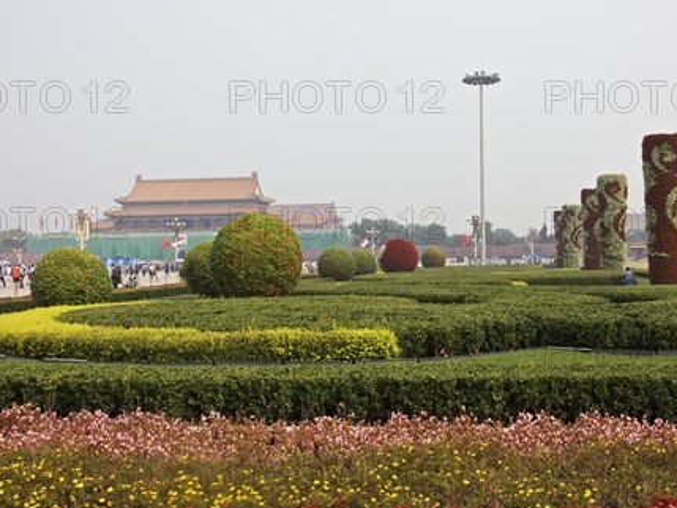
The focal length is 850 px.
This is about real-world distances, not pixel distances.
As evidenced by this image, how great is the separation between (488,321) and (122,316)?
484cm

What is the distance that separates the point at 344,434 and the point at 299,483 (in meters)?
1.25

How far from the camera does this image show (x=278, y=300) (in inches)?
540

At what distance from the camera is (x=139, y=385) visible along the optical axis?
7.10 m

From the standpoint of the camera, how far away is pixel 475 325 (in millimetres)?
10072

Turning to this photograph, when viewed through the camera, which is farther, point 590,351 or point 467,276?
point 467,276

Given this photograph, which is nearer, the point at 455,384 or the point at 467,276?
the point at 455,384

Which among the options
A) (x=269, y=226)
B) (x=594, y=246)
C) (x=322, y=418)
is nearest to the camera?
(x=322, y=418)

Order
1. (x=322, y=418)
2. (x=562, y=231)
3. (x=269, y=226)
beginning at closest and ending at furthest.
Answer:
(x=322, y=418) < (x=269, y=226) < (x=562, y=231)

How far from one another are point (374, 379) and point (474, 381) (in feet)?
2.63

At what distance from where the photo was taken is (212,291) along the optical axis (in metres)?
19.4

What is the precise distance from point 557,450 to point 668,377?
2001mm

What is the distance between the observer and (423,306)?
12.3 metres

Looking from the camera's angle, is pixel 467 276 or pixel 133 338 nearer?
pixel 133 338

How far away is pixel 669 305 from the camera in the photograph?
12.0 m

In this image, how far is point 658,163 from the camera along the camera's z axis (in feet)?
72.8

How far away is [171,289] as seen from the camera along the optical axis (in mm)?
26530

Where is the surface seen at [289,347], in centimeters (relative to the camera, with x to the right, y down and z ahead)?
(-52, 101, 914)

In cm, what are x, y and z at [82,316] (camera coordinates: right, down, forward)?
(-349, 85, 1184)

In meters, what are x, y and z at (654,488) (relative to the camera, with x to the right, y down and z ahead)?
(1.63, 1.21, 4.31)

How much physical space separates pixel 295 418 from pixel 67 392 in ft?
6.30

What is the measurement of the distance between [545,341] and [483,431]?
5.07 m

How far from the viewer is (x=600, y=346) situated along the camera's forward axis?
33.4 ft
